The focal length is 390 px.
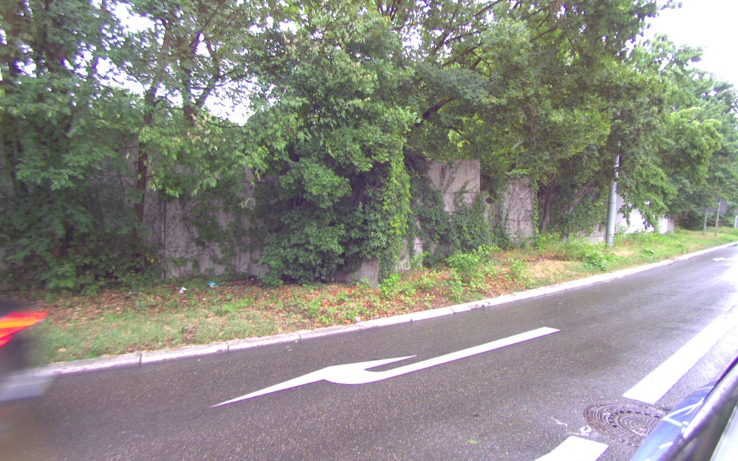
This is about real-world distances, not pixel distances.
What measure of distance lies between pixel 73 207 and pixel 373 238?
17.0 feet

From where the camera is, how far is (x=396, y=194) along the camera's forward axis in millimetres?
8061

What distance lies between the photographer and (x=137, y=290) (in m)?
7.26

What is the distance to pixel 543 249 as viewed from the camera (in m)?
14.2

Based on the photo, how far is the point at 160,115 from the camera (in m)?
5.47

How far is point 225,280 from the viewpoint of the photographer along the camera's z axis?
27.2 ft

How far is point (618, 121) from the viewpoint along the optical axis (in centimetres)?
1456

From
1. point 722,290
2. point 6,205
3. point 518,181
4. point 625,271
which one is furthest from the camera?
point 518,181

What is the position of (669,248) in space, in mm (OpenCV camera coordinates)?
(14625, 839, 19414)

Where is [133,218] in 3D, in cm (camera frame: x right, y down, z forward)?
(-422, -21, 694)

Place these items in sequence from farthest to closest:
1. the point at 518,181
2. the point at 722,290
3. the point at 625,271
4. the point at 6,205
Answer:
the point at 518,181 → the point at 625,271 → the point at 722,290 → the point at 6,205

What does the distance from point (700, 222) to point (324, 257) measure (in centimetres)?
4782

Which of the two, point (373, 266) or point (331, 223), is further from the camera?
point (331, 223)

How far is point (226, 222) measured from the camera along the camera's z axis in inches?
373

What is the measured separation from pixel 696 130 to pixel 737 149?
7246mm

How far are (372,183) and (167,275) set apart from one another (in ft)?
15.6

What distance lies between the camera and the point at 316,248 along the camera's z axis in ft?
25.2

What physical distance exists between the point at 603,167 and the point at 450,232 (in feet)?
34.4

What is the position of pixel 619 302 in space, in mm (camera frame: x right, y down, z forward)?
(4995, 1378, 7962)

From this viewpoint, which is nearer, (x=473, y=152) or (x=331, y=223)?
(x=331, y=223)

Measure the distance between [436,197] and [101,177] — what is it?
837 centimetres

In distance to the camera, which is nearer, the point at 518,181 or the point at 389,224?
the point at 389,224

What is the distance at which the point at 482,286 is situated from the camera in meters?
8.47
